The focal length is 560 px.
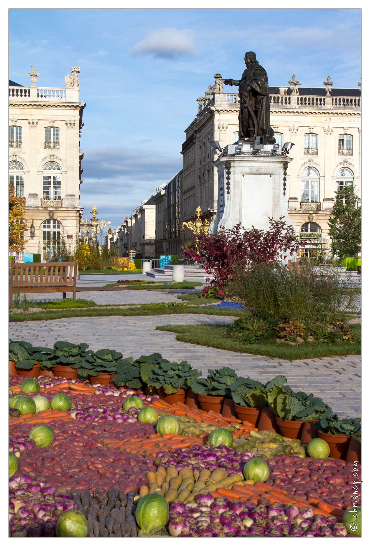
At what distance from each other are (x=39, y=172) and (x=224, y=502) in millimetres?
56850

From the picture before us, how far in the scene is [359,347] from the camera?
7781mm

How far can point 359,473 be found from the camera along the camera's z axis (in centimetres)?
304

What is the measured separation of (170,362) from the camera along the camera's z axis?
5.13 meters

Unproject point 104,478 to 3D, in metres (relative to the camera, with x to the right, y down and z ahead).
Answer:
(-0.44, 1.11, 3.04)

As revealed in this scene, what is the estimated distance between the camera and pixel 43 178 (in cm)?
5678

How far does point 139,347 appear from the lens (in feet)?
25.2

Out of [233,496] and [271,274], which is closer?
[233,496]

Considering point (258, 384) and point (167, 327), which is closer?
point (258, 384)

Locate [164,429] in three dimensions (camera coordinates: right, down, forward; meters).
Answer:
(-0.14, 1.06, 3.78)

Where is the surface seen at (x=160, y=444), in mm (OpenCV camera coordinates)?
(-157, 1097, 3588)

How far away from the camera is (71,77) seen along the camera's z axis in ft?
185

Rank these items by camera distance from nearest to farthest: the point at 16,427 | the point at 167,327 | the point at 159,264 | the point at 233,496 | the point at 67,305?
the point at 233,496 → the point at 16,427 → the point at 167,327 → the point at 67,305 → the point at 159,264

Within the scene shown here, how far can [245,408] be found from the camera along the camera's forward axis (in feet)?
13.3

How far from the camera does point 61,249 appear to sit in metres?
35.9

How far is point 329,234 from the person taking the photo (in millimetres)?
48344

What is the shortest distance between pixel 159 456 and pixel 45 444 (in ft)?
2.41

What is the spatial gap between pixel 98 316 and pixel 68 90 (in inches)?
1945

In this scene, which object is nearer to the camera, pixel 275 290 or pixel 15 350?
pixel 15 350

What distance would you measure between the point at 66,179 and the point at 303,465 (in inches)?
2201

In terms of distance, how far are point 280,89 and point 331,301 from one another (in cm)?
5929

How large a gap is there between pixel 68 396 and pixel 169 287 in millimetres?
16198

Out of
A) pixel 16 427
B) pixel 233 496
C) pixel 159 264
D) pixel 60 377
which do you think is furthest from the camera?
pixel 159 264
